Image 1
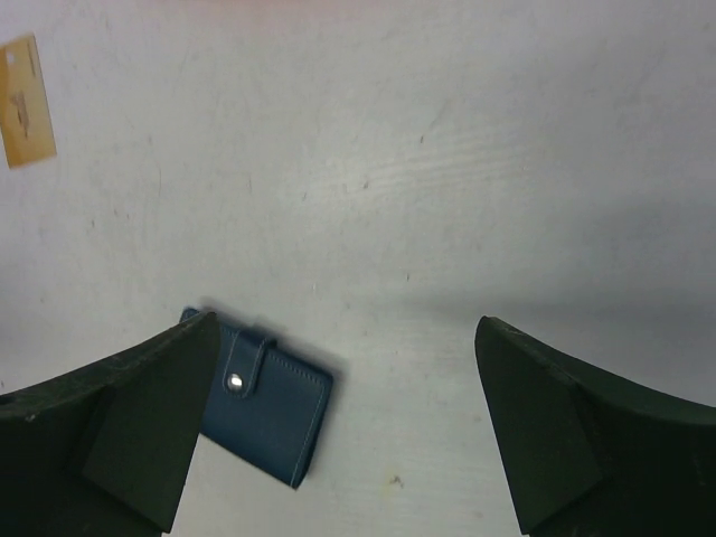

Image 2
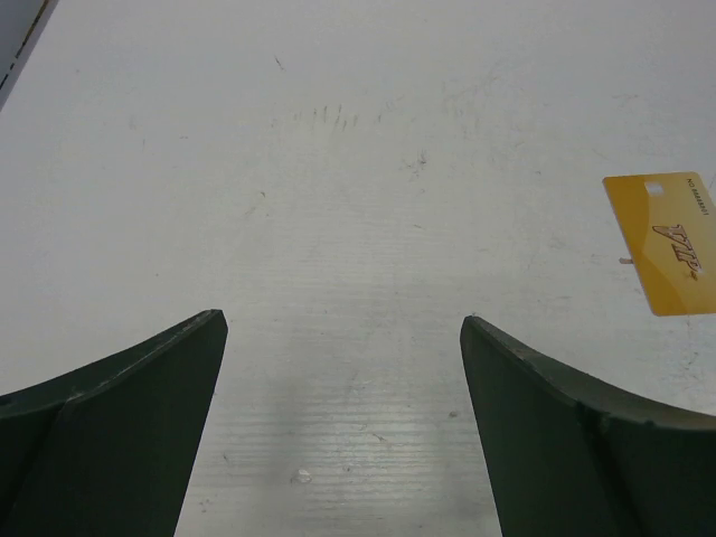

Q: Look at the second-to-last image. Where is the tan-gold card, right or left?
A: left
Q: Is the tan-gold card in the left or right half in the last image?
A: right
